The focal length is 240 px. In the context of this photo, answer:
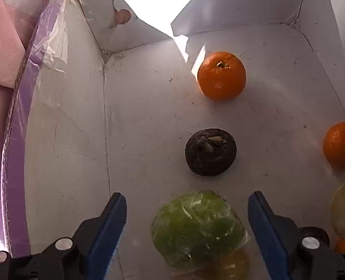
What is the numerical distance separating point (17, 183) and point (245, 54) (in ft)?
0.78

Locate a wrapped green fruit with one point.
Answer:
[197,232]

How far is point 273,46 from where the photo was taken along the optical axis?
236mm

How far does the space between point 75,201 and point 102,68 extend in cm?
15.8

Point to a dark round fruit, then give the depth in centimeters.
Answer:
[211, 151], 18.1 centimeters

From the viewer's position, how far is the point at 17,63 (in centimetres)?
11.6

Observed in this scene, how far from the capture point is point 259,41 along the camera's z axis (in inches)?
9.50

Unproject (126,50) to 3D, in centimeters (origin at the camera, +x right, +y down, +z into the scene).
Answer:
(-5.4, -10.3, 26.0)

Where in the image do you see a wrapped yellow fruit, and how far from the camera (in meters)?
(216, 278), 0.141 meters

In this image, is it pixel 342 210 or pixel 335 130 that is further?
pixel 335 130

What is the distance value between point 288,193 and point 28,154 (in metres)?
0.19

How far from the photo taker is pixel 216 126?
21.2cm

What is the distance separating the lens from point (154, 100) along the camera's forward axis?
232mm

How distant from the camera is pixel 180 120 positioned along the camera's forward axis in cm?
22.0

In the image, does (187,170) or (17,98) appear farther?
(187,170)

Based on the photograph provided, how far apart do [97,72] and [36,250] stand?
185 mm

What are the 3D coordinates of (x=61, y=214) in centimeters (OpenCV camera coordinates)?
(-6.7, 4.5, 12.7)

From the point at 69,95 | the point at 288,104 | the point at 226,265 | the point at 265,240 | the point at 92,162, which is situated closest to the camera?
the point at 265,240

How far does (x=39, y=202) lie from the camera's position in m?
0.11

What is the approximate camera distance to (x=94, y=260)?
7.3cm
